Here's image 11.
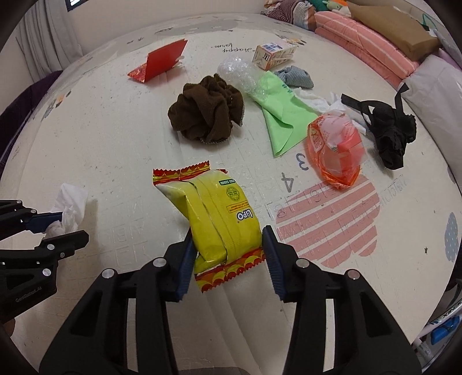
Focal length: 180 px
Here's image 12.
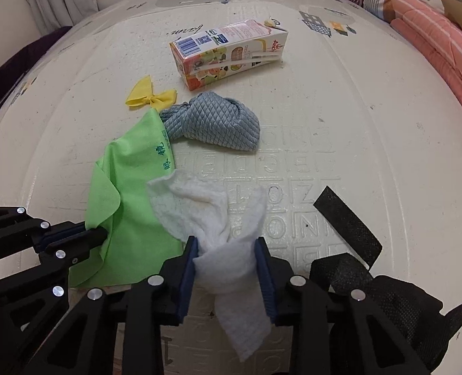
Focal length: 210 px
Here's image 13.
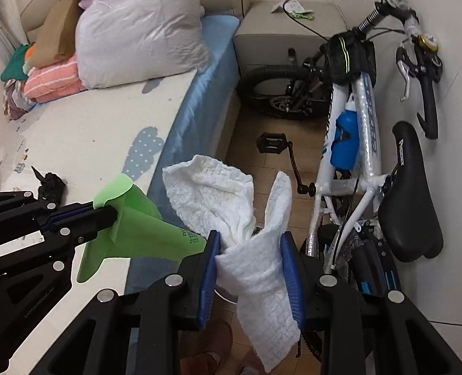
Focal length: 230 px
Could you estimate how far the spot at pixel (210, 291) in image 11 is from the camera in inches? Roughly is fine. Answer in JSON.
{"estimate_in": 5}

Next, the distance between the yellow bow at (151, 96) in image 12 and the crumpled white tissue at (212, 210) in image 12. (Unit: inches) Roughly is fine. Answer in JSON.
{"estimate_in": 6}

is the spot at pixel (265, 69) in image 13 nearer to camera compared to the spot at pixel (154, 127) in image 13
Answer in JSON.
{"estimate": false}

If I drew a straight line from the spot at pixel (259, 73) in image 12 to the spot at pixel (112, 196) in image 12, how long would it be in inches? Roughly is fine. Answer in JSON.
{"estimate_in": 8}

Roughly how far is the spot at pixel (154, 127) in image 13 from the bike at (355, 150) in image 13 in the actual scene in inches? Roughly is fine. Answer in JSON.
{"estimate_in": 20}

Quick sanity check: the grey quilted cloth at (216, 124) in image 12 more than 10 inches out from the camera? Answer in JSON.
{"estimate": false}

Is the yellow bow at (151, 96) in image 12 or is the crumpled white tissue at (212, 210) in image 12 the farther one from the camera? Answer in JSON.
{"estimate": "yellow bow"}

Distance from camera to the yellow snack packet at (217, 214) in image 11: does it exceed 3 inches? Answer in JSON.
{"estimate": true}

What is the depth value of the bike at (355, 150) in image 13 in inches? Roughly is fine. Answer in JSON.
{"estimate_in": 19}

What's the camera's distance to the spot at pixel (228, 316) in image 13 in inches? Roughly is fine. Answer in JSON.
{"estimate_in": 30}

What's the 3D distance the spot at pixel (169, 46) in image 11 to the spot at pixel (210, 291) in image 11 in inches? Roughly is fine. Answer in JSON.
{"estimate_in": 14}

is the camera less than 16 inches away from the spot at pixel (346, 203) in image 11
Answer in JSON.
{"estimate": true}

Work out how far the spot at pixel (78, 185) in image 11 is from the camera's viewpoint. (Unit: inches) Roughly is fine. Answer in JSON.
{"estimate_in": 7}

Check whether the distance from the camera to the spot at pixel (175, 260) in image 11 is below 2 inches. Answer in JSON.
{"estimate": false}

